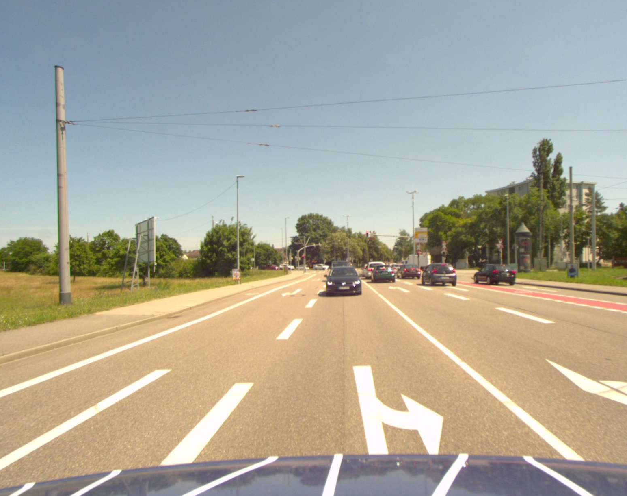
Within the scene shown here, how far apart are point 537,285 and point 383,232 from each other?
30.4 meters

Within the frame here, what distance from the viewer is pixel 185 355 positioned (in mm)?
7423

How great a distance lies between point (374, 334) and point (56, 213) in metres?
13.2

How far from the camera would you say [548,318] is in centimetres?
960

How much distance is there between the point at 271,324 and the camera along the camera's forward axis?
35.9 feet

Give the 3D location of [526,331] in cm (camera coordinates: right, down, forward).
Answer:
(491, 190, 804)

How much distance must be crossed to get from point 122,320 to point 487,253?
256 feet

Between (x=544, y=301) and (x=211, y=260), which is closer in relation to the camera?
(x=544, y=301)

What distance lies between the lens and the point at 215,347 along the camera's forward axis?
26.2 ft

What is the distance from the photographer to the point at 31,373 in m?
6.67

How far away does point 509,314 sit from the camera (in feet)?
33.8

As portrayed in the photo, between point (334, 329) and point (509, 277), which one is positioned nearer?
point (334, 329)

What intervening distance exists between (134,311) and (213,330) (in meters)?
5.71

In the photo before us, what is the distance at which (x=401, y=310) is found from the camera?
12.5 meters

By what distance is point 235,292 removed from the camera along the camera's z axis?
21.9 m

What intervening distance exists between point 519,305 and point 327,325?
7.45 m

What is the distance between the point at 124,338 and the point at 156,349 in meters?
2.21

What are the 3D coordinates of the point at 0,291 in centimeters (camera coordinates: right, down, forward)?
(-4359, 627, 5488)

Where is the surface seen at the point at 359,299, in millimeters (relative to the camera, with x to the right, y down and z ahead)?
(2207, 2403, 16992)

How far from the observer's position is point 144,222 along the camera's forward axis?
3797 centimetres

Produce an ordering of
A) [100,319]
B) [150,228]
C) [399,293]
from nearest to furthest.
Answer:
[100,319] → [399,293] → [150,228]

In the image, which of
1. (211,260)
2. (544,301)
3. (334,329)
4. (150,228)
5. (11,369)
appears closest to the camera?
(11,369)

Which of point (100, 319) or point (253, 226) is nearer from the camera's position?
point (100, 319)
